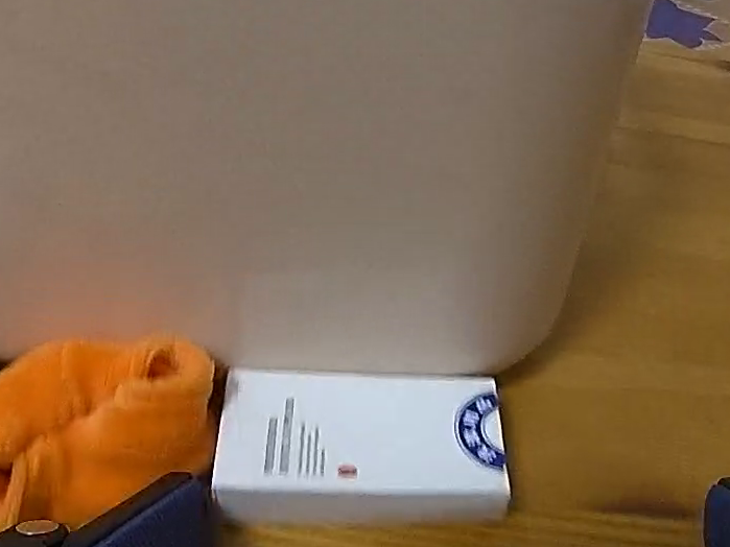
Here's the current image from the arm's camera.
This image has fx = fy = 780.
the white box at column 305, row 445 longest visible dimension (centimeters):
5.8
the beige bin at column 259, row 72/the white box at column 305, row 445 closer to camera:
beige bin
